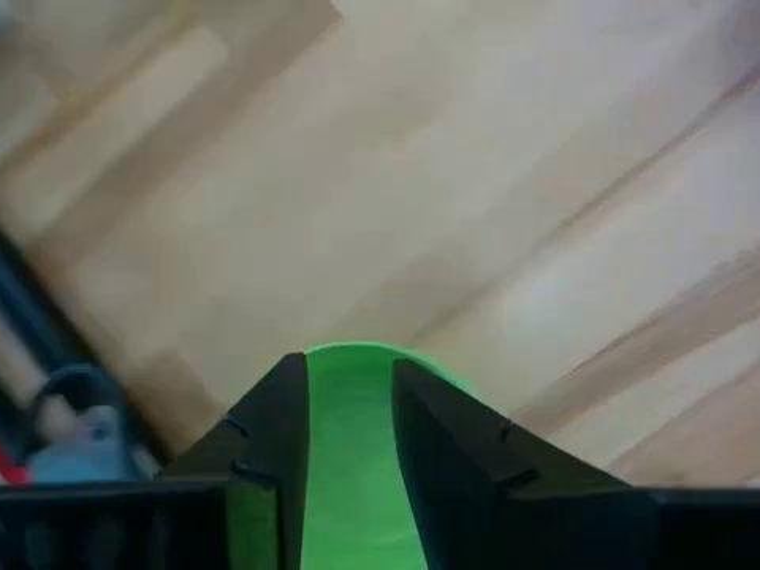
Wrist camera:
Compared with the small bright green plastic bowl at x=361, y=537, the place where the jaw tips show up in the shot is higher.
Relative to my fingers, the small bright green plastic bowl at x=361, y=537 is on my right.
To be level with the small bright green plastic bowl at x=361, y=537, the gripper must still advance 8.7 centimeters.
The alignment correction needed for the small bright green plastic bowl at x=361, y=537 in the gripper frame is 1.4 centimeters to the right and 13.4 centimeters down.
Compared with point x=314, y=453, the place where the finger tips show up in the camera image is higher.
